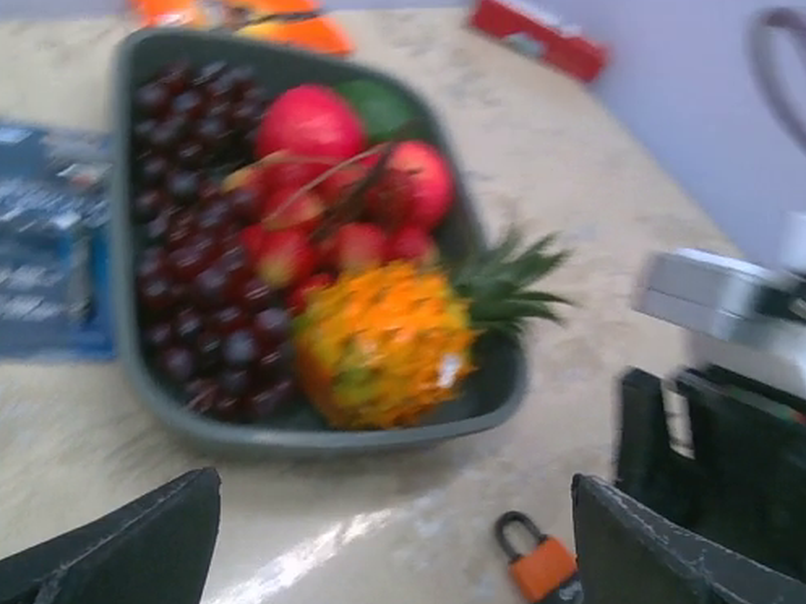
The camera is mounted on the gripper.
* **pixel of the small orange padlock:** (542, 565)
